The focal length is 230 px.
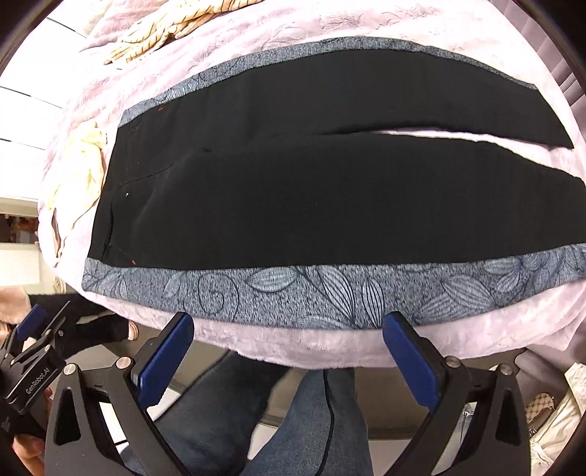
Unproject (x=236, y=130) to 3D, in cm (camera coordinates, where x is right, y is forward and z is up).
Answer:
(-6.1, 23.4, 13.6)

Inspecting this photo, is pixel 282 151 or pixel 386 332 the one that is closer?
pixel 386 332

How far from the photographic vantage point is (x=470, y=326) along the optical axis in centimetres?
14.9

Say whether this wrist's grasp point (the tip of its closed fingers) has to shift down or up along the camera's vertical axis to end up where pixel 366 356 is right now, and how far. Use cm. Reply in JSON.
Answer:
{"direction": "down", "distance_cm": 6.5}

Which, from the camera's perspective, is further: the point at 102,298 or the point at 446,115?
the point at 102,298

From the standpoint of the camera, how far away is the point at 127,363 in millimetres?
64

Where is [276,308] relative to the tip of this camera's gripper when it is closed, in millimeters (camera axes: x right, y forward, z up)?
(-12, 67, -18)

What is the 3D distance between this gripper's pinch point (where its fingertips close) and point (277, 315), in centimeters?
7.1

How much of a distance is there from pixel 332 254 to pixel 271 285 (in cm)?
6.0

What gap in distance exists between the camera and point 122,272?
0.869 feet

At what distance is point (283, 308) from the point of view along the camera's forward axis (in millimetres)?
194

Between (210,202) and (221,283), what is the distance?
0.08 meters

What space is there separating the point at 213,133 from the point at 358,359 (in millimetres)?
299

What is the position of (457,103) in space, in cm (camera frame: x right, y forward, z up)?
(19.0, 16.0, 16.2)

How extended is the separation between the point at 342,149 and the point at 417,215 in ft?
0.28

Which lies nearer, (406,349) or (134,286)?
(406,349)

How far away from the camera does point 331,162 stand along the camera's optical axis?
0.18 metres

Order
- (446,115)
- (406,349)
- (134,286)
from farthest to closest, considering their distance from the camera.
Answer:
1. (134,286)
2. (446,115)
3. (406,349)

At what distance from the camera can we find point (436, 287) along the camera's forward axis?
15.7 centimetres

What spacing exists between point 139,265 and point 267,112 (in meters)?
0.25

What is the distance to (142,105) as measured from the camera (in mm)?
295

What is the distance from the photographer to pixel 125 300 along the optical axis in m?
0.25

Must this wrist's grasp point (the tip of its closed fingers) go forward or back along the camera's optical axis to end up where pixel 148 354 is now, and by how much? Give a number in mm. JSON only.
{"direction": "back", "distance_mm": 56}

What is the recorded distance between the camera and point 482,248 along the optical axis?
0.465ft

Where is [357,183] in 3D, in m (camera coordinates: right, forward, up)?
(0.057, 0.177, 0.053)

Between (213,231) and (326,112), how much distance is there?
172 mm

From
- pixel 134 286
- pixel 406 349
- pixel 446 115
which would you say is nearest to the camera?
pixel 406 349
